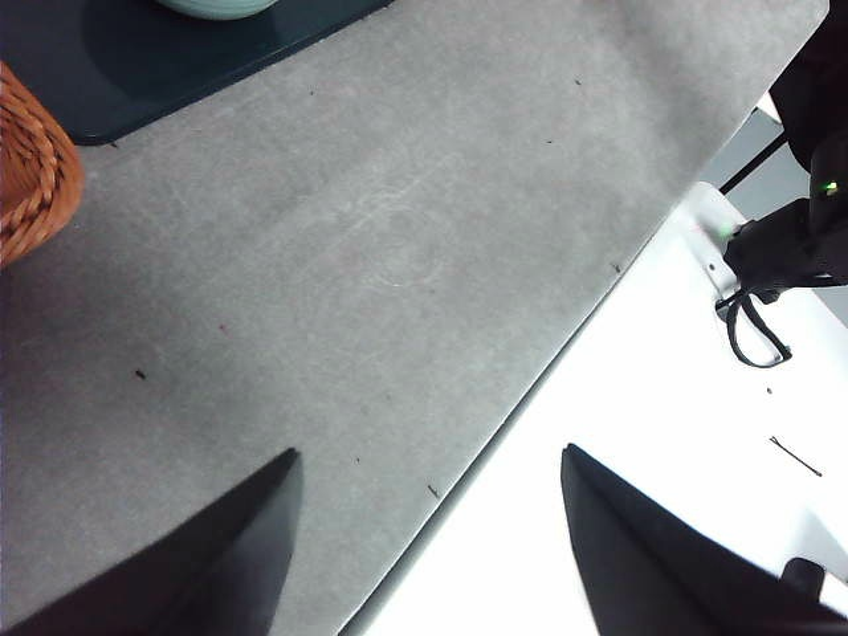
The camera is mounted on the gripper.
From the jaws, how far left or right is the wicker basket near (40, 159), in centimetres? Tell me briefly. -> Looks like 15.4 centimeters left.
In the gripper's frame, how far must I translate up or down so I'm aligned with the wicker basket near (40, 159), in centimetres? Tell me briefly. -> Move 4.7 centimeters up.
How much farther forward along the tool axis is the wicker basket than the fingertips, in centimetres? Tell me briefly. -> Around 13.7 centimeters to go.
